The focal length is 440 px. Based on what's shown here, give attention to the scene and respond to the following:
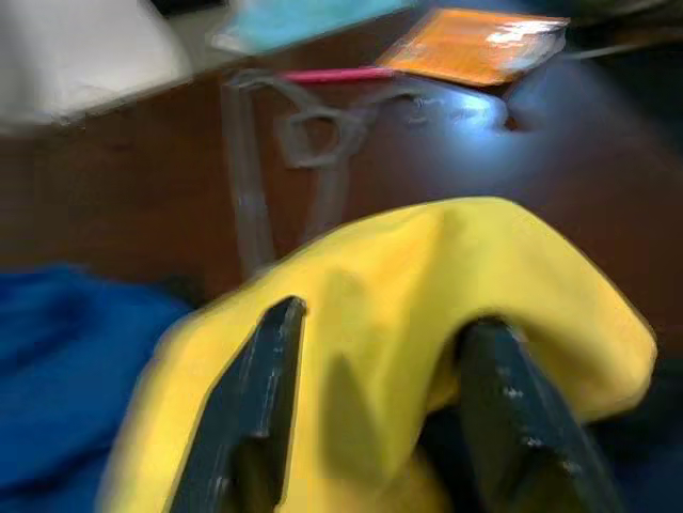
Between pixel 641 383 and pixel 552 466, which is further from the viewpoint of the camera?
pixel 641 383

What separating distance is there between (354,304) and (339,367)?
0.065ft

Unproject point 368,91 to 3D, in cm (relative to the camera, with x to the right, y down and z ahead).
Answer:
(2.4, -17.4, 46.2)

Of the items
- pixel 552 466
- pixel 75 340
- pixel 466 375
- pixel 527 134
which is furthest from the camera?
pixel 527 134

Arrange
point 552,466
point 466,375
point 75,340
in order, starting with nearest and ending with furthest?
point 552,466 → point 466,375 → point 75,340

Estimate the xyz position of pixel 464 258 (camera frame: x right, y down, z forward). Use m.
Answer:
(0.029, 0.001, 0.105)

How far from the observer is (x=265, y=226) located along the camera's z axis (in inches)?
14.73

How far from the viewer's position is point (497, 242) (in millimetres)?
107

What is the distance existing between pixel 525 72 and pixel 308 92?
22.6 centimetres

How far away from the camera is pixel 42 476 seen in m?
0.209

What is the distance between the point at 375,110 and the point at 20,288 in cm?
33.2

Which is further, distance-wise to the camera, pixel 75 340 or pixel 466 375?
pixel 75 340

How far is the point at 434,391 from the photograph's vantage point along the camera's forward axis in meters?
0.096

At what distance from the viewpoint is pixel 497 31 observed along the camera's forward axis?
0.463 meters

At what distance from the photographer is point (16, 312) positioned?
0.266 m

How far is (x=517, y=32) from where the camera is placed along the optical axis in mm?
450

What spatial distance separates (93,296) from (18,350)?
1.89 inches

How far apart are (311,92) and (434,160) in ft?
0.635

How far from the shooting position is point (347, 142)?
417 mm

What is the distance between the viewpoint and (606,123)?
1.127 ft

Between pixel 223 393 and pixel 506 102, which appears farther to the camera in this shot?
pixel 506 102

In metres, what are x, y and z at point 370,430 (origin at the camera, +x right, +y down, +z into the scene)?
(0.006, 0.041, 0.103)

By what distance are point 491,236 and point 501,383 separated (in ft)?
0.148
